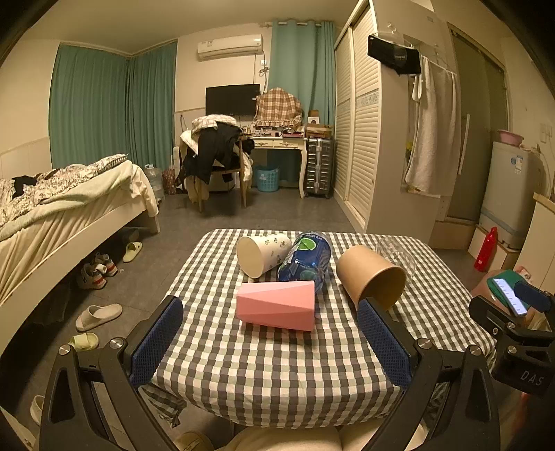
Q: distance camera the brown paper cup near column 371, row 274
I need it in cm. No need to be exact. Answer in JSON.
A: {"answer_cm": 25}
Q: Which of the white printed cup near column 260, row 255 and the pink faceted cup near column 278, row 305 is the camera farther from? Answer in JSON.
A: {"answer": "white printed cup"}
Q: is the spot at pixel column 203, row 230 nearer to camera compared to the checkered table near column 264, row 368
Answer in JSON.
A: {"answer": false}
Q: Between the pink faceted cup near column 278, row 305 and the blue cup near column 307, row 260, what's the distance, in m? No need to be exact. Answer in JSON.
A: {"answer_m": 0.09}
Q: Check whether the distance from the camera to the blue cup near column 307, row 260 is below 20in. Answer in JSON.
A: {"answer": true}
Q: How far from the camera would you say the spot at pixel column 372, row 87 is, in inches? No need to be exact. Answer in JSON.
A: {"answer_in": 48}
